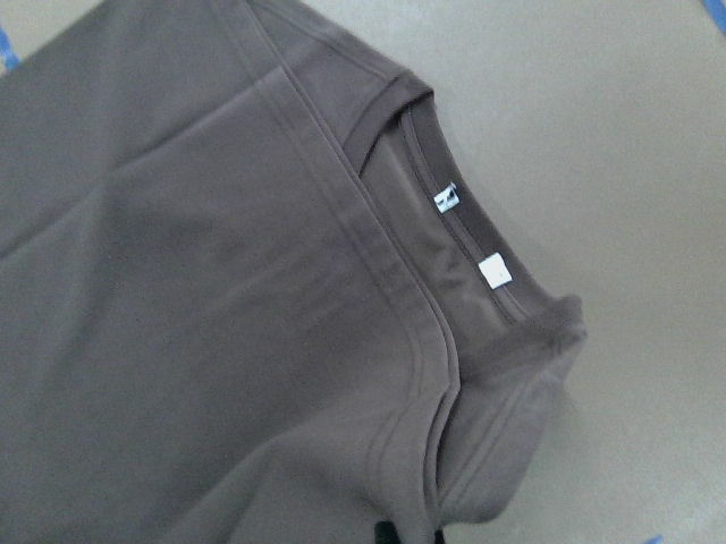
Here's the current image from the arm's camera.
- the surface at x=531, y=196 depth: 30 centimeters
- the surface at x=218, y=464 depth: 31 centimeters
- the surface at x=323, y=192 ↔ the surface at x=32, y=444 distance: 24 centimeters
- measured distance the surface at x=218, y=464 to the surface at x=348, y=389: 9 centimeters
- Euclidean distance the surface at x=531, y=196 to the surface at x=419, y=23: 13 centimeters
